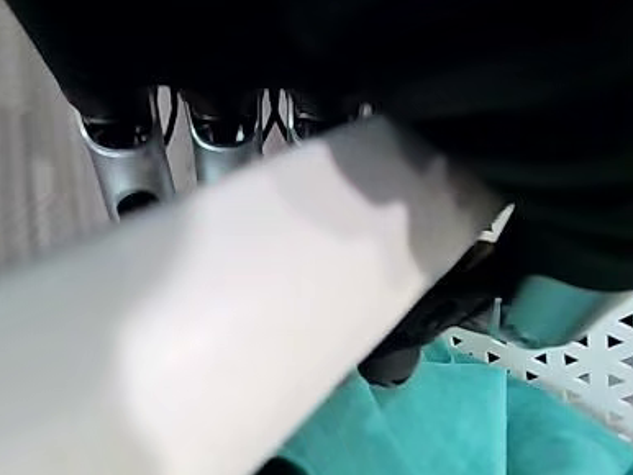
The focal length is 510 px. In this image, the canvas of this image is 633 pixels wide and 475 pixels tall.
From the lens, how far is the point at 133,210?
0.111 m

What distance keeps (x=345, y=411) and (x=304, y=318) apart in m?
0.085

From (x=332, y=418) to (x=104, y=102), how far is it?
0.097 meters

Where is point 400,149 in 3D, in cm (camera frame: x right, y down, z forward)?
(1.2, -1.3, 7.8)

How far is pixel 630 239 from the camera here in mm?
72

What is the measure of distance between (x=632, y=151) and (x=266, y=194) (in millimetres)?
42

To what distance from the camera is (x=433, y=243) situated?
0.080m

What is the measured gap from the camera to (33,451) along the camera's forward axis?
4.4 cm

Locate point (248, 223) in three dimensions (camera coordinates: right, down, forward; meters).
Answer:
(-0.009, -0.002, 0.065)

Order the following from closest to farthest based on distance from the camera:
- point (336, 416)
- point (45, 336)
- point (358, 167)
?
point (45, 336) < point (358, 167) < point (336, 416)

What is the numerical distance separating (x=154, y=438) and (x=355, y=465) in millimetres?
96

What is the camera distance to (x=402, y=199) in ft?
0.252

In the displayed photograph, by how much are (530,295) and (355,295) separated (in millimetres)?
41

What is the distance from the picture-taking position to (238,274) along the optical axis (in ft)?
0.201

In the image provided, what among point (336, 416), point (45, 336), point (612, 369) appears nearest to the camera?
point (45, 336)

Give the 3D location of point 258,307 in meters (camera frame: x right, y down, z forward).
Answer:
(-0.007, 0.009, 0.061)

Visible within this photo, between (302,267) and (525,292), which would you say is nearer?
(302,267)

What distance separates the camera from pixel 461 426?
0.532 ft

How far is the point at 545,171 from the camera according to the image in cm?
6.6

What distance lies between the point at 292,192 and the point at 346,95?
1.5cm

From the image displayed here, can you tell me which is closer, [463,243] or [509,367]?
[463,243]

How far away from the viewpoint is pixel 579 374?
0.217 m

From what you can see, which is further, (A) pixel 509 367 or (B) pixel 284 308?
(A) pixel 509 367
